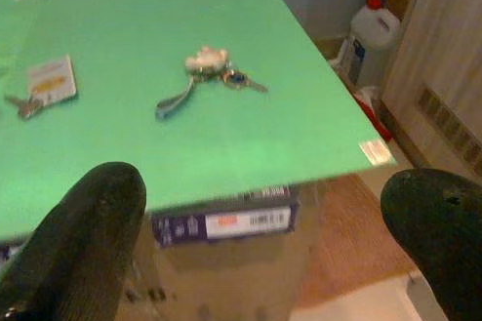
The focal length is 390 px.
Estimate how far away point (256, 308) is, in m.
0.680
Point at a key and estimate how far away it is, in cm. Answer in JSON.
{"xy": [236, 80], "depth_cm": 43.7}
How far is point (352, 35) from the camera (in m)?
1.094
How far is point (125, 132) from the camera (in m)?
0.384
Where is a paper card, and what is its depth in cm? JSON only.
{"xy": [52, 80], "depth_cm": 43.6}
